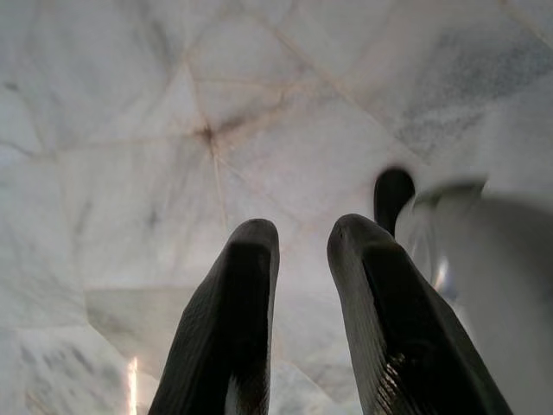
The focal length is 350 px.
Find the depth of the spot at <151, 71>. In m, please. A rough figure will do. 0.69 m.
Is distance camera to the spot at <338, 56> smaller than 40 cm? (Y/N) N.
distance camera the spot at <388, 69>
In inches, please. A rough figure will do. 24 in.
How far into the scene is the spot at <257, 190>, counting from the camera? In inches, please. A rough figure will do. 27 in.
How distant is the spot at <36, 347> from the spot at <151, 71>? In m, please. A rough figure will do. 0.75 m.
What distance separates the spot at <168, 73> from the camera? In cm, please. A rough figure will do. 68 cm.
